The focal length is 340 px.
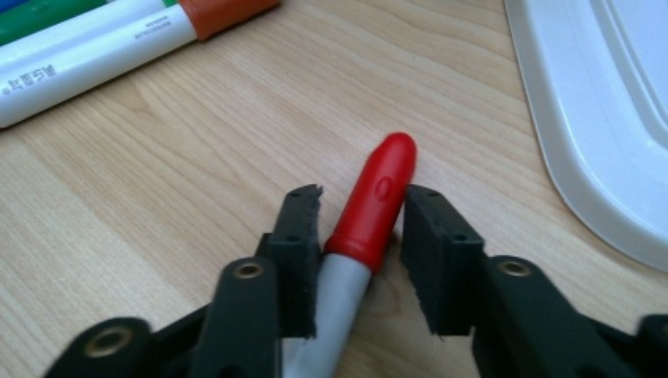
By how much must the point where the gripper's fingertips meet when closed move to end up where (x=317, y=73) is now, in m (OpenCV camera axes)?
(-0.016, -0.055, 0.031)

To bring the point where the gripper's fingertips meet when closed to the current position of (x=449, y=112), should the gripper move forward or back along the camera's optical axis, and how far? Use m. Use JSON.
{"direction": "forward", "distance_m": 0.023}

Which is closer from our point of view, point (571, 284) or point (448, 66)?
point (571, 284)

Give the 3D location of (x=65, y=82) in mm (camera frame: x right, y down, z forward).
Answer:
(-100, -40, 126)

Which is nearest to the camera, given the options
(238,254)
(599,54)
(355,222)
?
(355,222)

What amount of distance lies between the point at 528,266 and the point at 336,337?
0.043m

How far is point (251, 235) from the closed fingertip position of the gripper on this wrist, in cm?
3.7

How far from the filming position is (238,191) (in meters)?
0.120

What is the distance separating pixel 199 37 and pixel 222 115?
3.9cm

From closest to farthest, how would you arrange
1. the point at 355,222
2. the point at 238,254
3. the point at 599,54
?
the point at 355,222 < the point at 238,254 < the point at 599,54

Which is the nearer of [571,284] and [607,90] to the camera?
[571,284]

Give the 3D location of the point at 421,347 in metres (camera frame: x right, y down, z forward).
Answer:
(0.025, 0.046, 0.099)

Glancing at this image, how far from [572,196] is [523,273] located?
0.226 ft

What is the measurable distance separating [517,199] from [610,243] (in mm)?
31

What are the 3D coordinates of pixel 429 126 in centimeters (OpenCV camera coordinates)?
(3.7, -2.4, 13.3)

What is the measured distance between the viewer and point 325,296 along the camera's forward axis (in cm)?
7.9

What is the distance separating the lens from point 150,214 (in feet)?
0.381

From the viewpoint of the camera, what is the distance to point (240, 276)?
64 millimetres

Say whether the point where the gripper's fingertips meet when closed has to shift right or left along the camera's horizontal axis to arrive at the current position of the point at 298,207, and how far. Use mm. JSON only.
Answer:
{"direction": "left", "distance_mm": 17}

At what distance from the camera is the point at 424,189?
89mm

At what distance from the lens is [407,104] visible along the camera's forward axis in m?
0.137

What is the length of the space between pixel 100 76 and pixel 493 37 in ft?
0.546

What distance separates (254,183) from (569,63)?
5.05 inches

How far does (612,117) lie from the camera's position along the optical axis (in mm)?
123

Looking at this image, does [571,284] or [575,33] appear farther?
[575,33]

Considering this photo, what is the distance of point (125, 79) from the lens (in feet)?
0.465

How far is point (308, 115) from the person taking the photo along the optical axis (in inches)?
5.29
